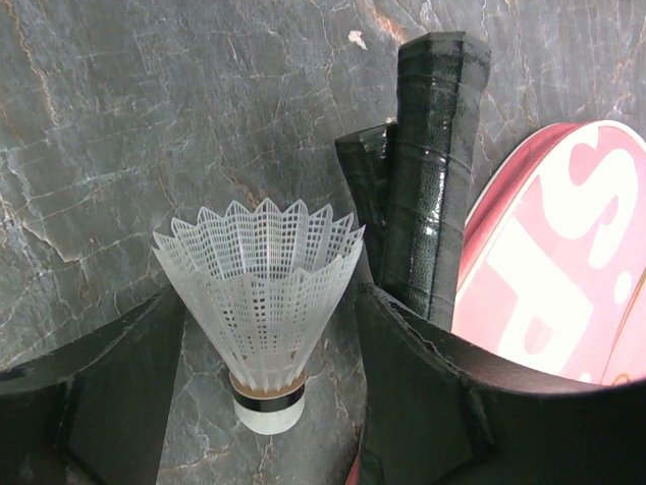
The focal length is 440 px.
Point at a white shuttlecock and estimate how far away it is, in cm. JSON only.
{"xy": [292, 246], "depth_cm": 15.4}
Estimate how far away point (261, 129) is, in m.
0.169
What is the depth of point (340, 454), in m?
0.197
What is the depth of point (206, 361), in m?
0.162
